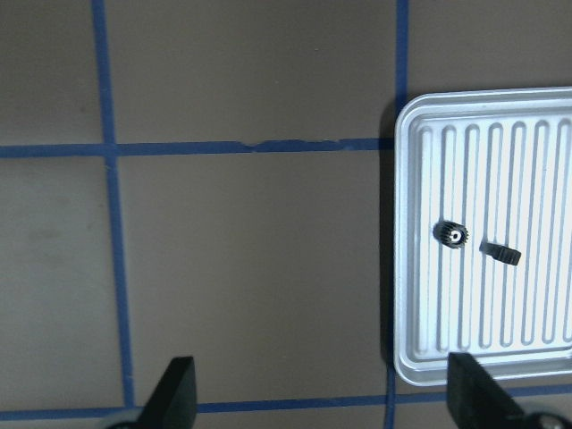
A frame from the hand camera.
Question: Estimate the small black toothed gear at (453,234)'s real width, not how big it looks in the image. Reply in plain English.
Answer: About 2.6 cm.

Question: From this vantage point, how far off is the small black toothed gear at (453,234)? Reply in plain English.
Answer: It's about 36.2 cm away.

